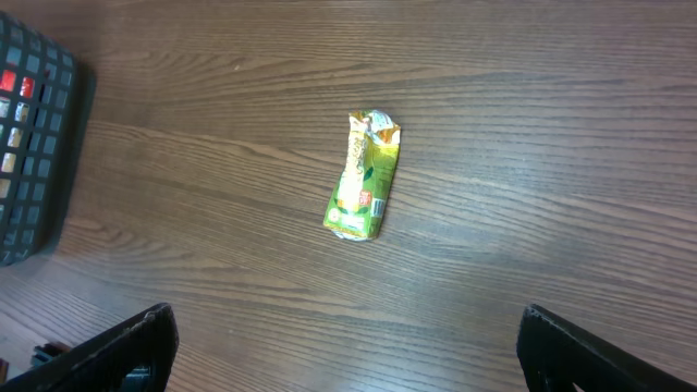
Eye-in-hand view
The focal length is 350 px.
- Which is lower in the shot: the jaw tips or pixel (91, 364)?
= Pixel (91, 364)
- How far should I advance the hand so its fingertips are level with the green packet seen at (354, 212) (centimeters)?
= 25.7
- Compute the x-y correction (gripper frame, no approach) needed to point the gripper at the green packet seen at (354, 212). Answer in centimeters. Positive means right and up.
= [0.8, -10.0]
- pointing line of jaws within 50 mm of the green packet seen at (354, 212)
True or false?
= False
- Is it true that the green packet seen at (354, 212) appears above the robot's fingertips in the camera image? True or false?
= True
